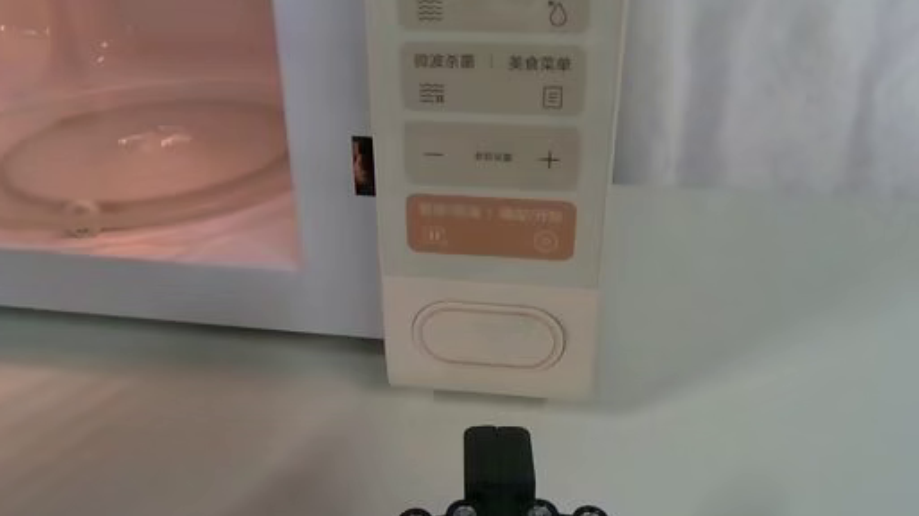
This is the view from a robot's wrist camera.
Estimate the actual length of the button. 57 mm.
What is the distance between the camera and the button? About 264 mm from the camera.
